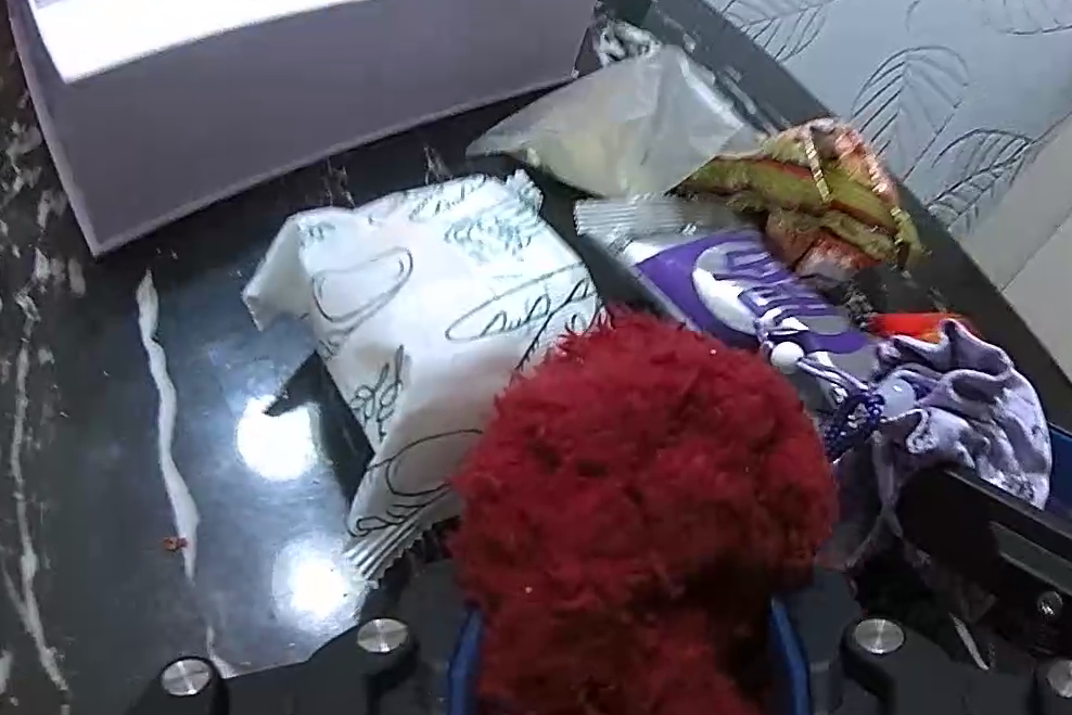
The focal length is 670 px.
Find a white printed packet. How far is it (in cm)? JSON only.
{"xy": [431, 297], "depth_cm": 11.8}
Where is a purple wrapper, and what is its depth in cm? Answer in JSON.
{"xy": [756, 286], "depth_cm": 17.5}
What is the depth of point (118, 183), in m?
0.143
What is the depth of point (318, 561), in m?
0.127
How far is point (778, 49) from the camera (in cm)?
51.2
